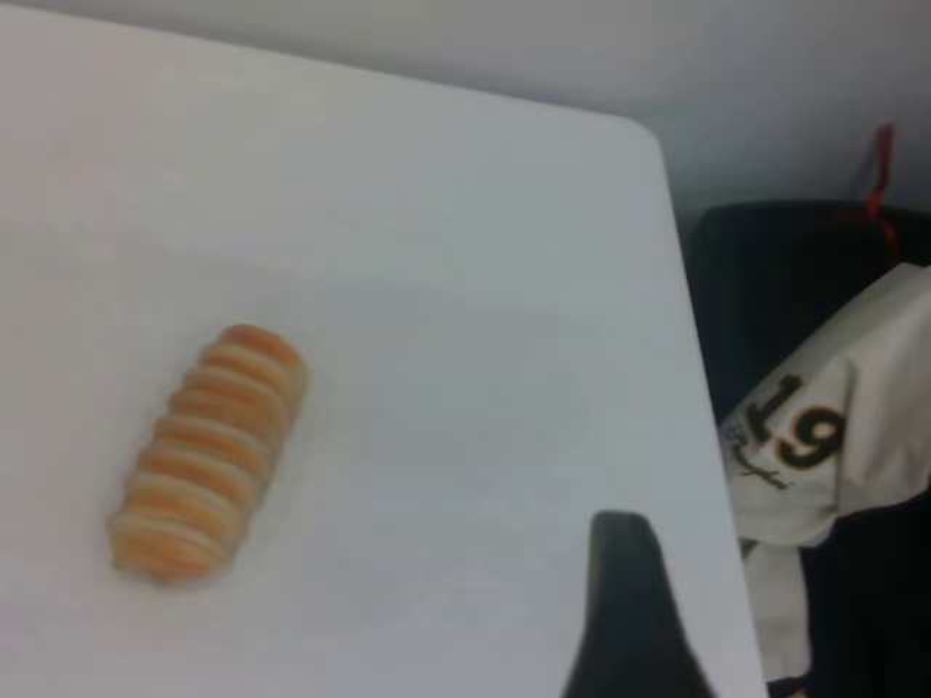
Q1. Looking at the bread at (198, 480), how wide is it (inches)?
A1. Around 2.4 in across.

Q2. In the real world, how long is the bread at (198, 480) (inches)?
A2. It measures roughly 5.6 in.

